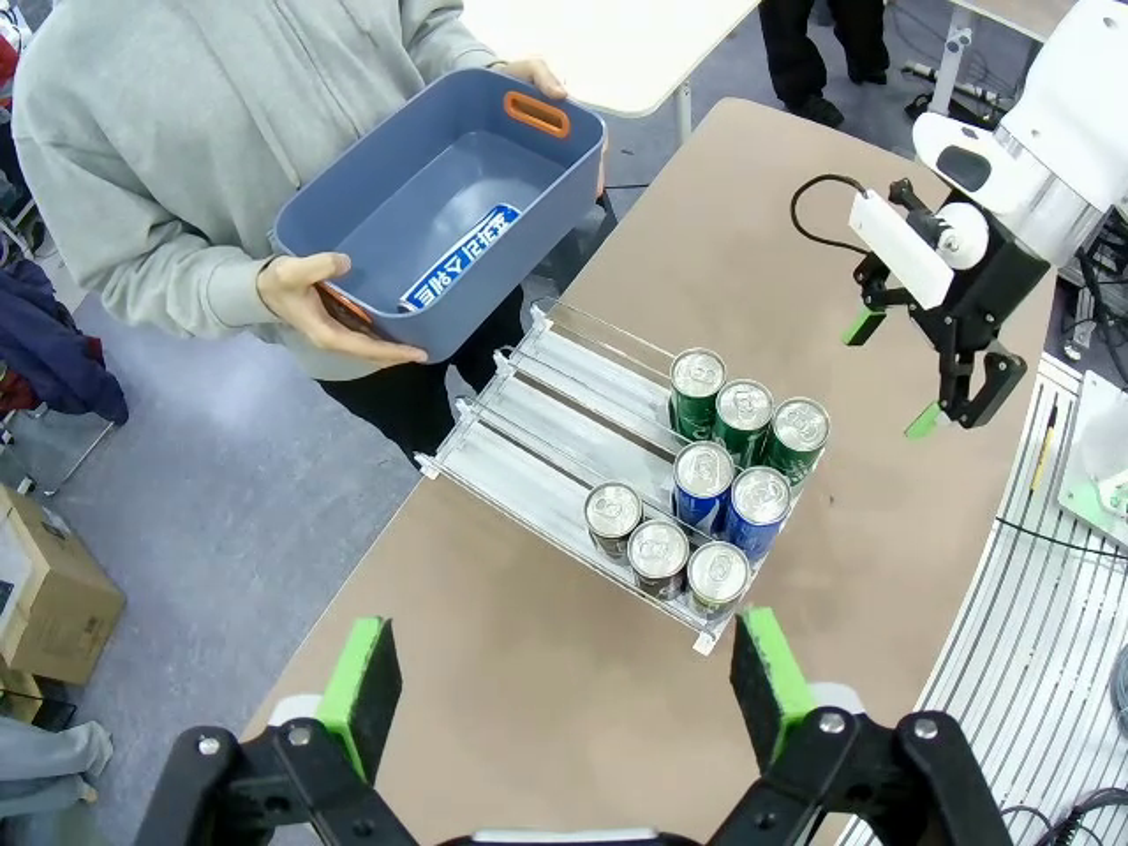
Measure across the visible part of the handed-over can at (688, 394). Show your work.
Actual size ≈ 4.0 cm
Endpoints: (672, 394), (716, 394)
Size in the image = 716 − 672 = 44 px
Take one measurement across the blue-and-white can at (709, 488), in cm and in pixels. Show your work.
Actual size ≈ 4.8 cm
Endpoints: (674, 488), (730, 488)
Size in the image = 730 − 674 = 56 px
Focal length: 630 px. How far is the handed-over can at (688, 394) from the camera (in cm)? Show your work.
Distance = focal length × actual size ÷ size in the image = 630 × 4.0 ÷ 44 = 57.3 cm
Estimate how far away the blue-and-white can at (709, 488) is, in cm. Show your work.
Distance = focal length × actual size ÷ size in the image = 630 × 4.8 ÷ 56 = 54.0 cm
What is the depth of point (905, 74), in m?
2.148
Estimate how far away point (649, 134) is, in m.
2.199
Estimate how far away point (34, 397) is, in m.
1.712
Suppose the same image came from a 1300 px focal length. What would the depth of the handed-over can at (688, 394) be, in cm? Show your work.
Distance = focal length × actual size ÷ size in the image = 1300 × 4.0 ÷ 44 = 118.2 cm
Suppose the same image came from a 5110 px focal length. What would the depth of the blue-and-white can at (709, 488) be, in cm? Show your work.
Distance = focal length × actual size ÷ size in the image = 5110 × 4.8 ÷ 56 = 438.0 cm
